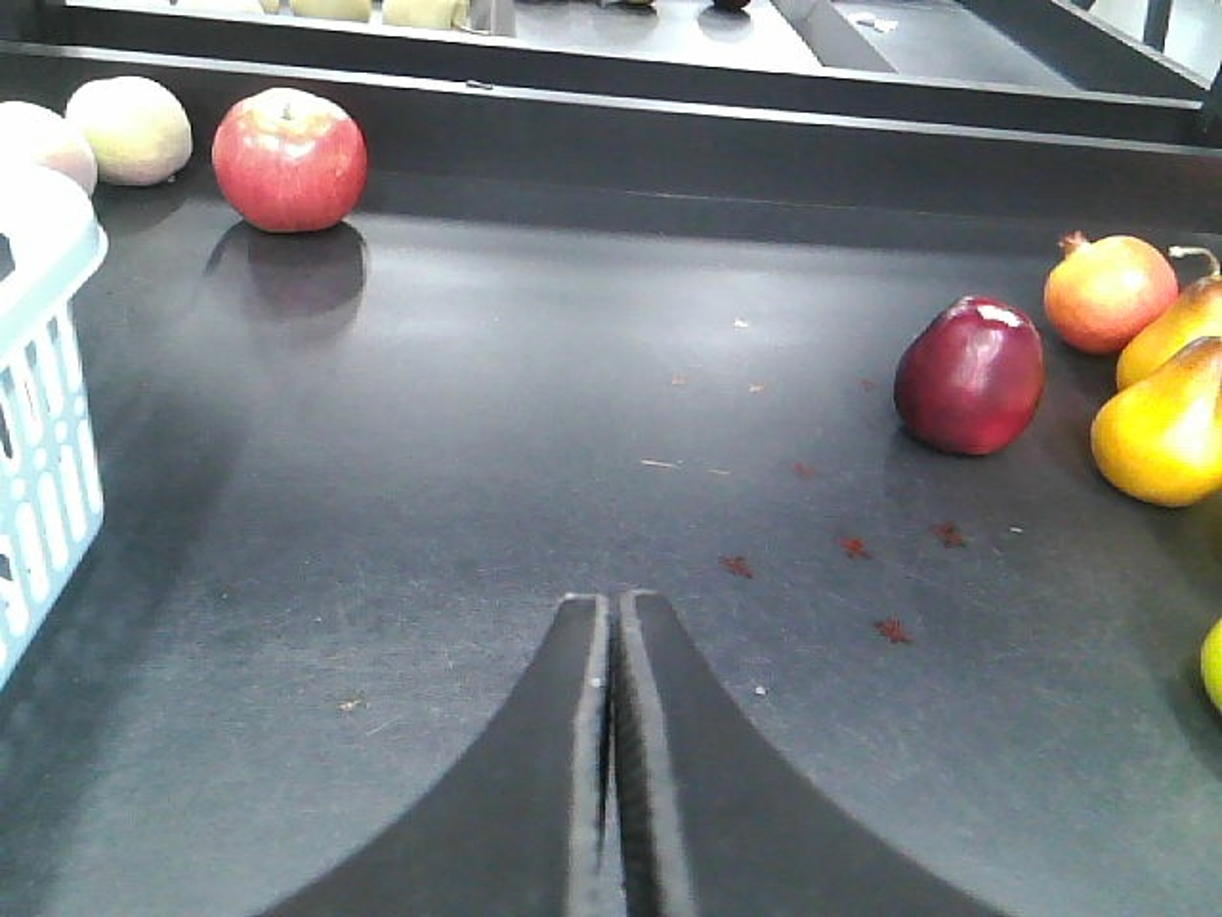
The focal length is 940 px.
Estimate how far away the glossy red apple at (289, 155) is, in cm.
64.0
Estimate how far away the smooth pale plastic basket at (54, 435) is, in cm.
37.2
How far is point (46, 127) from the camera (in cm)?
61.6
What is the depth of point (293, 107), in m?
0.647
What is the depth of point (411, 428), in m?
0.518
